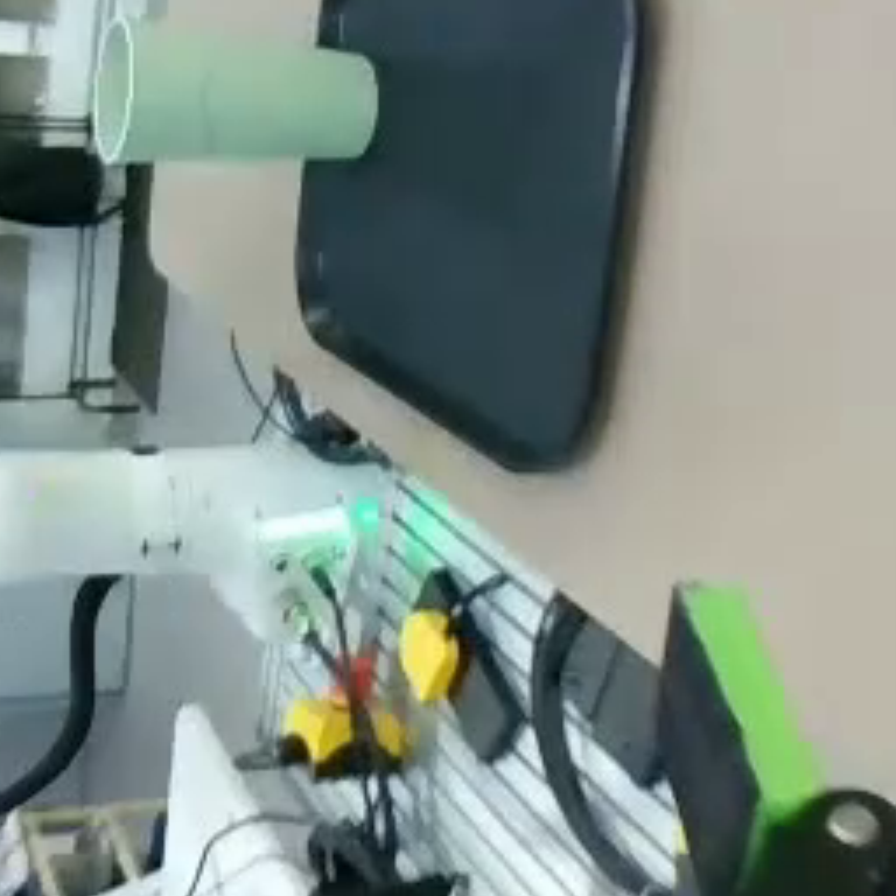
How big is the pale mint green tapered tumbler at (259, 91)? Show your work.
Actual size ≈ 16.8 cm
Edges: (96, 91), (376, 91)
Size in the image = 376 - 96 = 280 px
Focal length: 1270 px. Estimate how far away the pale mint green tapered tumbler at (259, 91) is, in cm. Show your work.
Depth = focal length · actual size / size in the image = 1270 · 16.8 / 280 = 76.2 cm
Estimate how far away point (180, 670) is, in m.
4.037
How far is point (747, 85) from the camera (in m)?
0.461
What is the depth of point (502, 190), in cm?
62.9
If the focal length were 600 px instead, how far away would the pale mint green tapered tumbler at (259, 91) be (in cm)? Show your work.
Depth = focal length · actual size / size in the image = 600 · 16.8 / 280 = 36.0 cm
